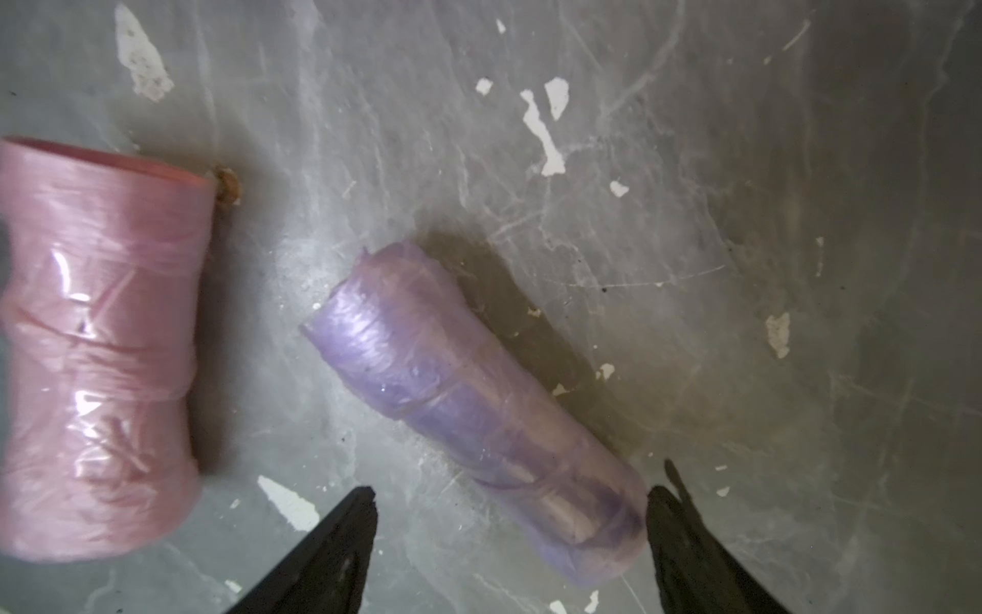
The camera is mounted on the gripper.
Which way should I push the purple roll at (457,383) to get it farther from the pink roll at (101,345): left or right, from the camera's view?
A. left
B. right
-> B. right
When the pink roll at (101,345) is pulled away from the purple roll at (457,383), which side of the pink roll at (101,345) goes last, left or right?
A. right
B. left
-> A. right
